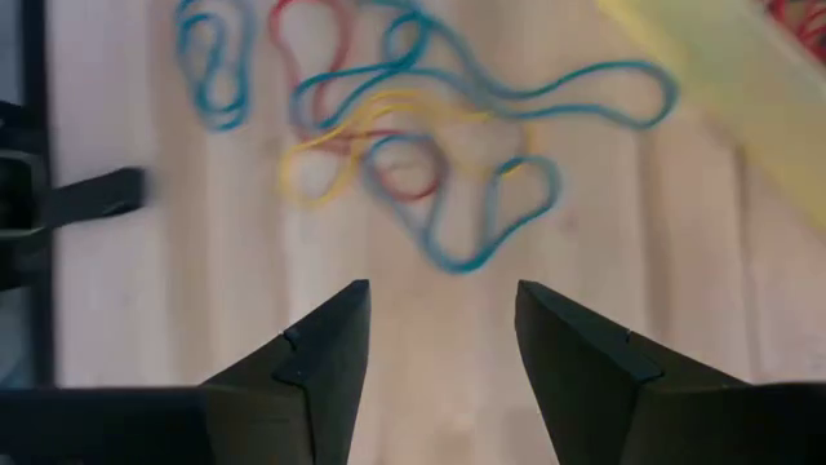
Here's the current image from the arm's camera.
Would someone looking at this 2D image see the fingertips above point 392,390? yes
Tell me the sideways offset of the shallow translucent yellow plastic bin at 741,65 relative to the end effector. 11.6 cm right
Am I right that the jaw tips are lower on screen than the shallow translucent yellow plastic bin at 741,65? yes
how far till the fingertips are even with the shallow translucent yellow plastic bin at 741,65 7.7 cm
